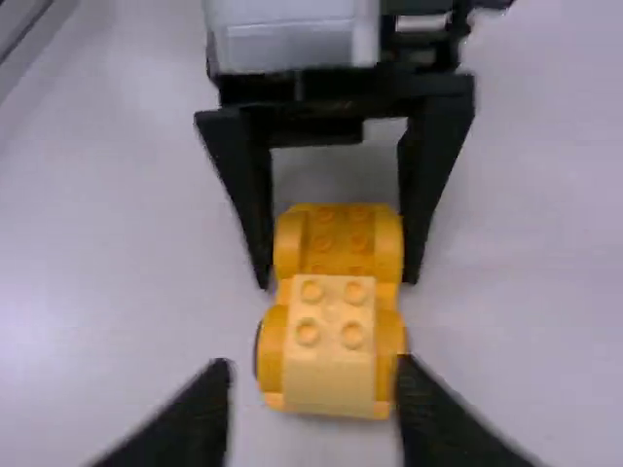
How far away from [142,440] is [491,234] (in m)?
0.177

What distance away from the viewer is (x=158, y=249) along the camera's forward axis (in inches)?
8.14

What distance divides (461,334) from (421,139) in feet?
0.281

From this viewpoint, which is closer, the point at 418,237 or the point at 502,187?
the point at 418,237

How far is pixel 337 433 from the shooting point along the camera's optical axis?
152 mm

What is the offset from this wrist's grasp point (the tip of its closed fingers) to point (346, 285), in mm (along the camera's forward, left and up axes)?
(45, -11, 18)

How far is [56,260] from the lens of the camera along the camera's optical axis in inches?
8.32

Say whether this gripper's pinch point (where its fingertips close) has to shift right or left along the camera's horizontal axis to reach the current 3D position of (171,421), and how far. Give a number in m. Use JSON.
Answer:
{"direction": "left", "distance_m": 0.024}

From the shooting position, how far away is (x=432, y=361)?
0.162 metres

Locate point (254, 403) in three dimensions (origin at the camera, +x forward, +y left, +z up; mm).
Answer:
(161, 25, -70)

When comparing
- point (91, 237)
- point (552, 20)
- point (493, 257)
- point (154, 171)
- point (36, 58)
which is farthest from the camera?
point (36, 58)

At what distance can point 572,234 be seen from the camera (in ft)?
0.602

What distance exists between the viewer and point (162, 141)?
250 mm

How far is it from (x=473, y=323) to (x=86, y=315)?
0.187 meters

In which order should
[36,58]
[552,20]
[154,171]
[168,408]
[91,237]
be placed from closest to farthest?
[168,408] → [91,237] → [154,171] → [552,20] → [36,58]

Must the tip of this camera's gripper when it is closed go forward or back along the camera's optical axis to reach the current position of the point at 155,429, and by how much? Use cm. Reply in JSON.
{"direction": "back", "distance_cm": 3.5}

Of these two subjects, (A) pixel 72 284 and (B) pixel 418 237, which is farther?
(A) pixel 72 284

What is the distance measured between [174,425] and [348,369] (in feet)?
0.243

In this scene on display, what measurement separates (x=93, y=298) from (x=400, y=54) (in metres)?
0.185

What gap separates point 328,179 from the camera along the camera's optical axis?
0.715ft

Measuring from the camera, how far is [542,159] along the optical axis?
20.8cm

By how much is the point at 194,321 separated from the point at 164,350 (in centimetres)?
1.9

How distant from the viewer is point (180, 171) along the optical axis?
0.234 metres

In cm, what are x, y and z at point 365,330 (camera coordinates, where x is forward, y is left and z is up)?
(13.1, -1.8, -3.2)

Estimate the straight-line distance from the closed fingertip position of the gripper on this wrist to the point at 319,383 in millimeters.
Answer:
36

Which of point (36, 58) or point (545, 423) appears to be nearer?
point (545, 423)

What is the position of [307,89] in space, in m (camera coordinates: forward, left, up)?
(0.140, 0.002, 0.054)
